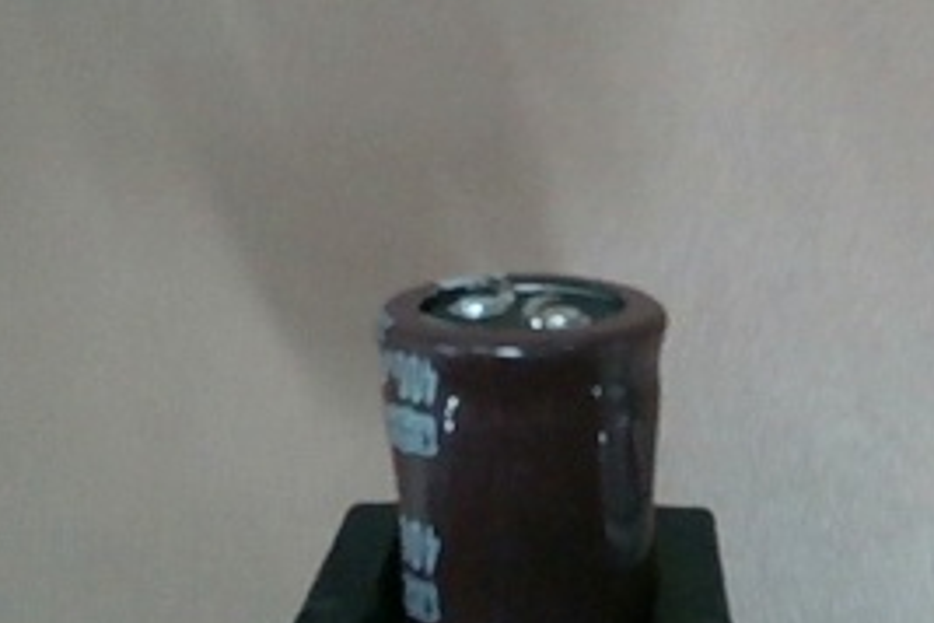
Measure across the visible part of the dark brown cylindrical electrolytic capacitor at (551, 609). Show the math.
Physical size ≈ 2.4 cm
Edge pixels: (404, 609), (648, 609)
Size in the image = 648 - 404 = 244 px
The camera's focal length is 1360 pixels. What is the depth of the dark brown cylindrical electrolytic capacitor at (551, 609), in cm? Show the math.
Distance from the camera = focal length * physical size / size in the image = 1360 * 2.4 / 244 = 13.4 cm
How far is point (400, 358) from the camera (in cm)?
12.9
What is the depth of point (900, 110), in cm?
20.7
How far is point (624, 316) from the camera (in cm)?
13.2
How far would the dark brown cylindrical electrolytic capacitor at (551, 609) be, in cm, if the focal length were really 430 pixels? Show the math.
Distance from the camera = focal length * physical size / size in the image = 430 * 2.4 / 244 = 4.2 cm
